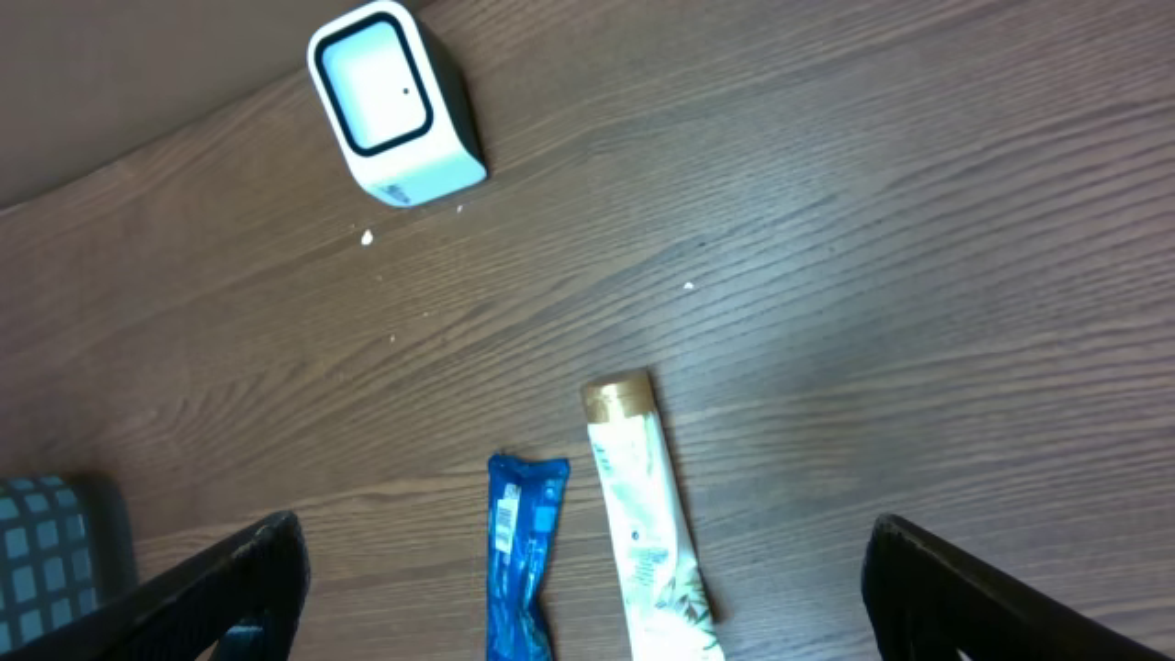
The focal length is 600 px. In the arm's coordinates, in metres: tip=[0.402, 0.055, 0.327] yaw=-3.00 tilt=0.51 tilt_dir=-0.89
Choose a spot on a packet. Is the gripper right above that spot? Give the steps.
Packet: at (527, 483)
Going straight down, the gripper lands at: (716, 380)
Offset right in the picture ≈ -0.139 m
Offset up in the picture ≈ -0.080 m
Picture right, in the arm's axes = (cos(yaw), sin(yaw)) = (cos(-3.00), sin(-3.00)) = (-0.990, -0.141)
Picture up, in the arm's axes = (-sin(yaw), cos(yaw)) = (0.141, -0.990)
Move = offset right × picture right + offset up × picture up = -0.139 × (-0.990, -0.141) + (-0.080) × (0.141, -0.990) = (0.126, 0.099) m
Goal = tip + move = (0.402, 0.055) + (0.126, 0.099) = (0.528, 0.154) m
Length of the move = √(0.126² + 0.099²) = 0.160 m
Lined up (within 0.02 m)? 0.160 ≥ 0.02, so no
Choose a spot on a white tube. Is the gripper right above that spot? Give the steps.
White tube: at (667, 606)
Going straight down, the gripper lands at: (716, 380)
Offset right in the picture ≈ -0.029 m
Offset up in the picture ≈ -0.146 m
Picture right, in the arm's axes = (cos(yaw), sin(yaw)) = (cos(-3.00), sin(-3.00)) = (-0.990, -0.141)
Picture up, in the arm's axes = (-sin(yaw), cos(yaw)) = (0.141, -0.990)
Move = offset right × picture right + offset up × picture up = -0.029 × (-0.990, -0.141) + (-0.146) × (0.141, -0.990) = (0.008, 0.149) m
Goal = tip + move = (0.402, 0.055) + (0.008, 0.149) = (0.410, 0.204) m
Length of the move = √(0.008² + 0.149²) = 0.149 m
Lined up (within 0.02 m)? 0.149 ≥ 0.02, so no
